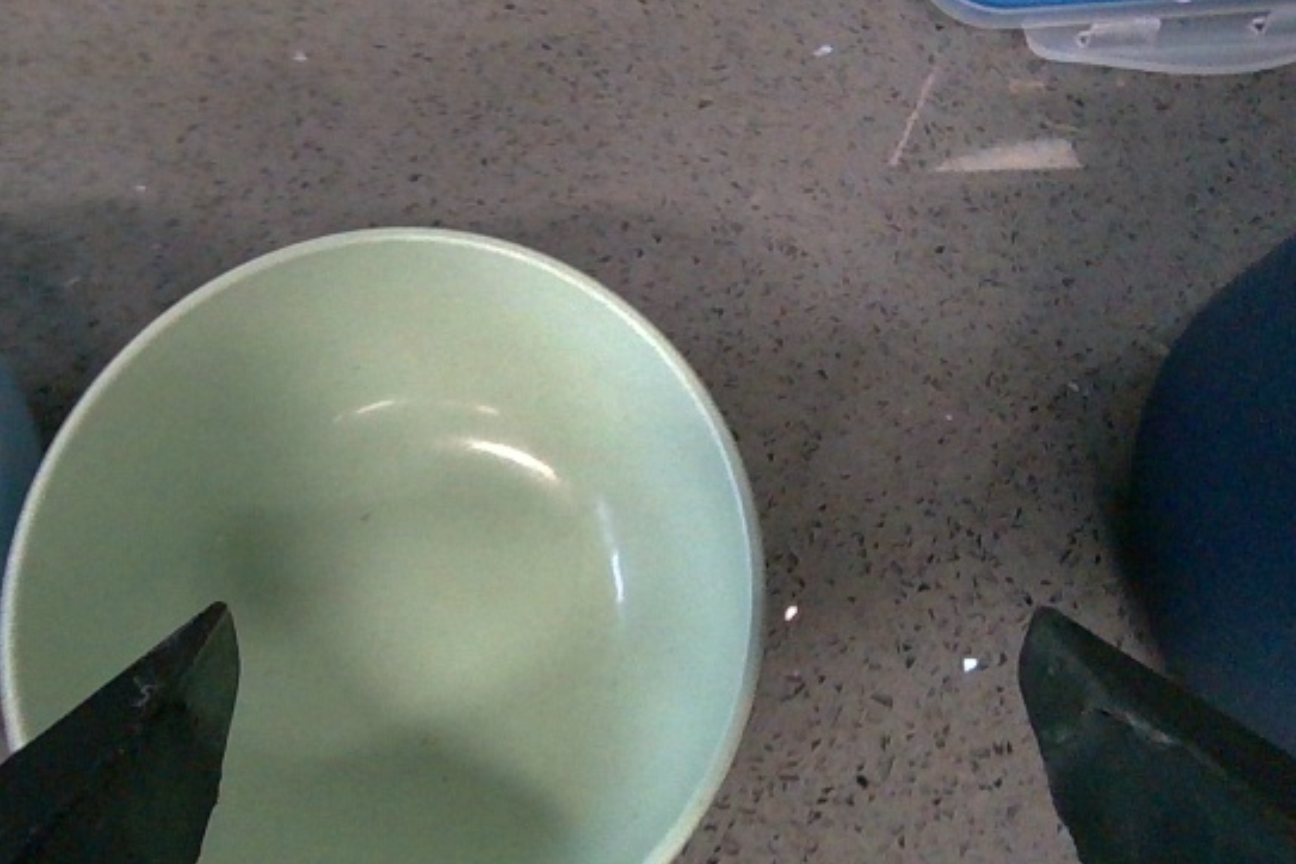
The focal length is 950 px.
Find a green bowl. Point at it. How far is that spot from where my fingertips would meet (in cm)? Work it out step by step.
Where the fingertips would meet: at (608, 631), depth: about 10.0 cm
Green bowl: at (454, 488), depth: about 21.3 cm
Ahead = object depth - fingertip depth = 21.3 - 10.0 = 11.3 cm
Right of the fingertips: about -2.5 cm
Down from the fingertips: about -0.7 cm
Straight-line distance = sqrt(ahead^2 + right^2 + down^2) = sqrt(11.3^2 + (-2.5)^2 + (-0.7)^2) = 11.6 cm
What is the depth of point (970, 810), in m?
0.19
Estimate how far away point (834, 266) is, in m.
0.22
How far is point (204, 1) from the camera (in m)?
0.27
